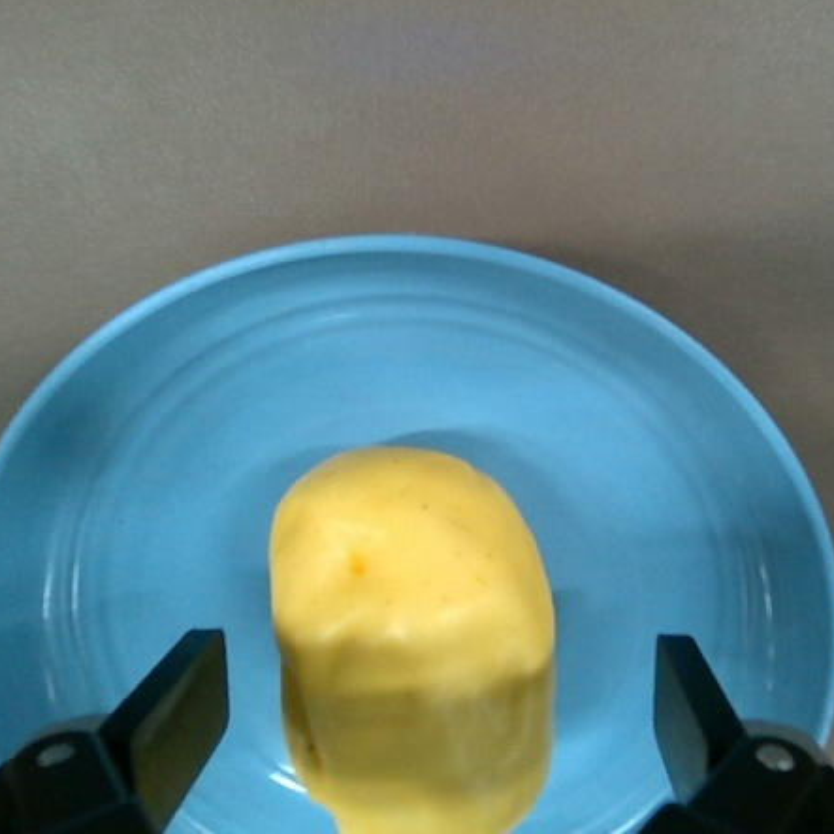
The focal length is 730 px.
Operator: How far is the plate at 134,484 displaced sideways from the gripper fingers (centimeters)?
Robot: Left by 7.3cm
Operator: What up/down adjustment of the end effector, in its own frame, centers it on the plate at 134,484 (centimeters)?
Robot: Up by 3.6cm
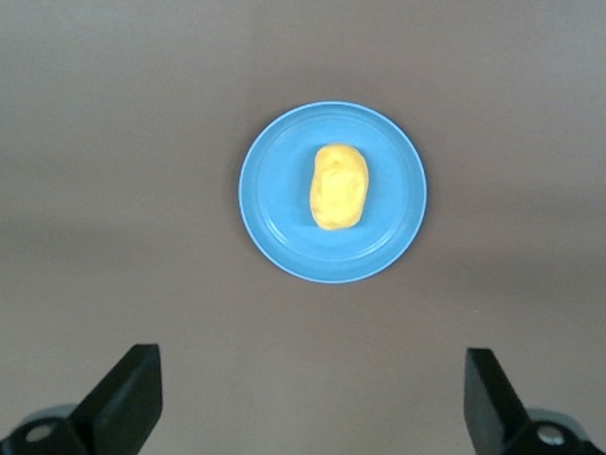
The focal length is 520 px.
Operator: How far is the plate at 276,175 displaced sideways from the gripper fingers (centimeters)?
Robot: Left by 6.8cm
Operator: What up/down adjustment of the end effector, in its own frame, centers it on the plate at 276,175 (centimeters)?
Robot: Up by 0.8cm
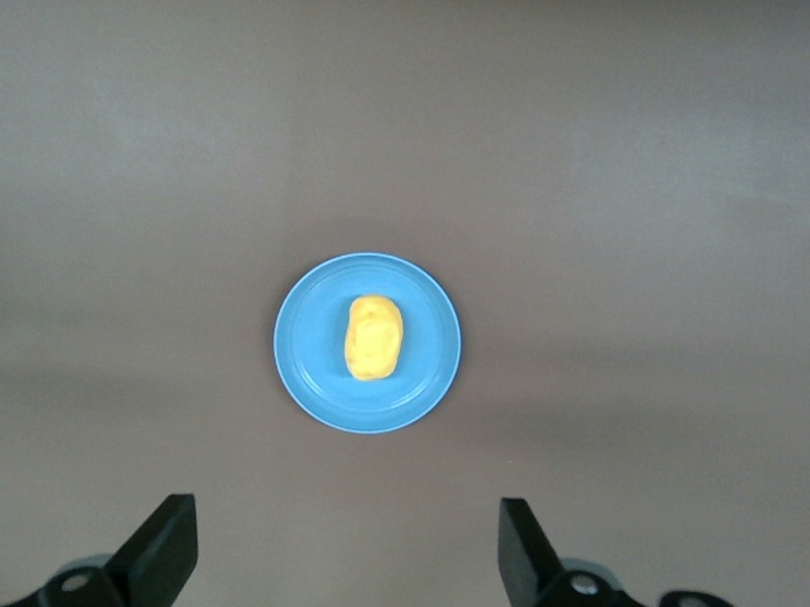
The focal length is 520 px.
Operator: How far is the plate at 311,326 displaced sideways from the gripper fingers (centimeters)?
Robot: Left by 6.8cm
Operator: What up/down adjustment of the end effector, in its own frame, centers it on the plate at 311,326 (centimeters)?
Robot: Up by 0.8cm
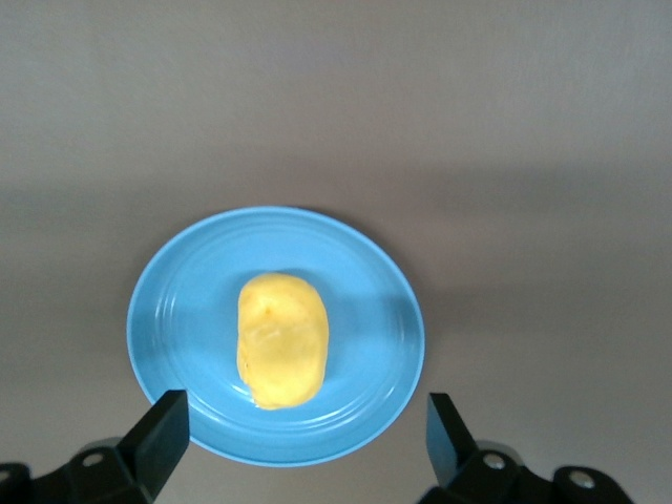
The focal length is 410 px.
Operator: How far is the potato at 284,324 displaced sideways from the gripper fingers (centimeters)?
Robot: Left by 2.1cm
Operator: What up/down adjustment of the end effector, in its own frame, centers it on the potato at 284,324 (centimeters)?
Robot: Up by 0.9cm
